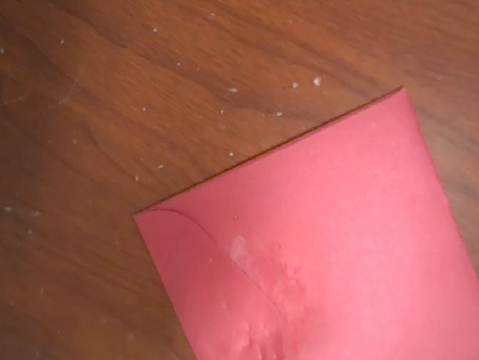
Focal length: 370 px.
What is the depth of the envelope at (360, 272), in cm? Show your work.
Physical span ≈ 11.0 cm
Edges: (192, 347), (458, 230)
Span in the image = √((458 - 192)² + (347 - 230)²) = 291 px
Distance from the camera = focal length · physical span / span in the image = 370 · 11.0 / 291 = 14.0 cm
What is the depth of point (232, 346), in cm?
14.4
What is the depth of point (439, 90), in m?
0.136
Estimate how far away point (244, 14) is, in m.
0.136
